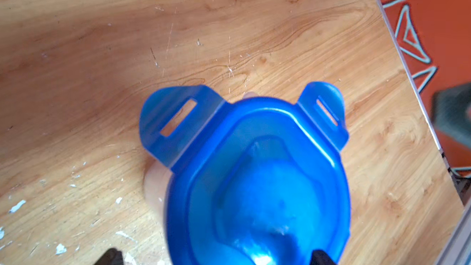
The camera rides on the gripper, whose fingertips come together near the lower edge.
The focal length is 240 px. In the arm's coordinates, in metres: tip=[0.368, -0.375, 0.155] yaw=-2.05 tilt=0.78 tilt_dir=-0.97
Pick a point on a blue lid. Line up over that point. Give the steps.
Blue lid: at (258, 197)
Going straight down, the gripper lands at: (220, 261)
Gap right in the image ≈ 0.010 m
Gap up in the image ≈ 0.023 m
Image right, in the arm's axes = (cos(yaw), sin(yaw)) = (cos(-2.05), sin(-2.05)) = (-0.461, -0.887)
Image up, in the arm's axes = (-sin(yaw), cos(yaw)) = (0.887, -0.461)
Move = gap right × image right + gap up × image up = 0.010 × (-0.461, -0.887) + 0.023 × (0.887, -0.461) = (0.016, -0.019) m
New position = tip + move = (0.368, -0.375) + (0.016, -0.019) = (0.384, -0.394) m
Length of the move = √(0.016² + (-0.019)²) = 0.025 m
Lined up already (within 0.02 m)? 0.025 ≥ 0.02, so no
